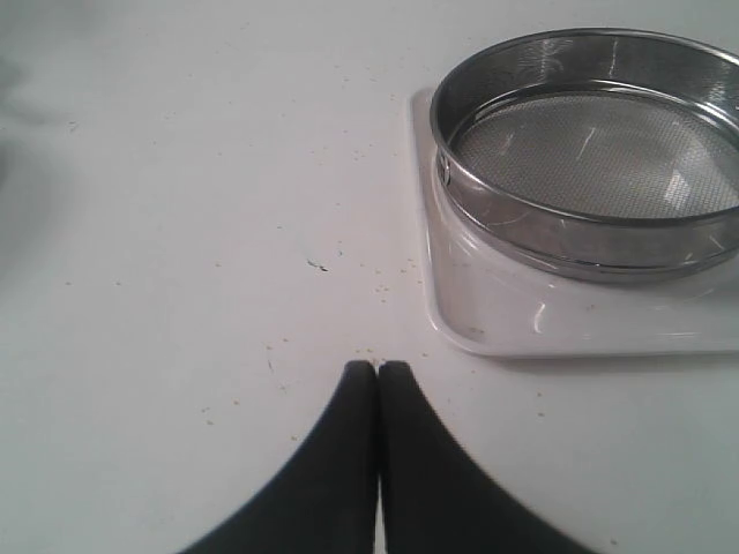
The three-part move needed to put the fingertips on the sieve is 150 mm right, 5 mm up and 292 mm forward.
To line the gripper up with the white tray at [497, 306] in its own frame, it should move 66 mm right and 60 mm down.
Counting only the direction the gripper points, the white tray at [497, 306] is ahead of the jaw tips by 169 mm.
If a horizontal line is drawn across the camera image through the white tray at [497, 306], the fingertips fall below it.
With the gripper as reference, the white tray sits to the right.
